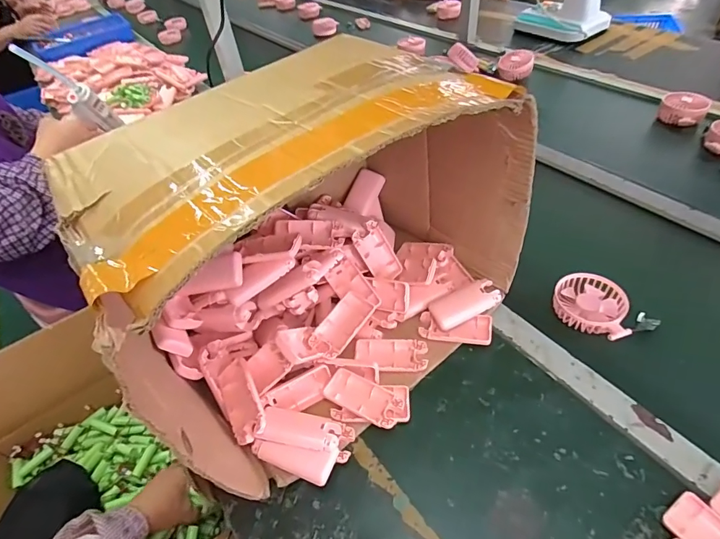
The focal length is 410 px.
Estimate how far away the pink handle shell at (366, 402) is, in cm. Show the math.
Edge pixels: (324, 388), (410, 414)
Actual span ≈ 10.9 cm
Apparent span = √((410 − 324)² + (414 − 388)²) = 90 px
Depth = focal length × actual span / apparent span = 410 × 10.9 / 90 = 49.7 cm
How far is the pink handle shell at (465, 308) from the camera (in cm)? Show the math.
Edge pixels: (434, 322), (499, 289)
Actual span ≈ 10.0 cm
Apparent span = √((499 − 434)² + (322 − 289)²) = 73 px
Depth = focal length × actual span / apparent span = 410 × 10.0 / 73 = 56.2 cm
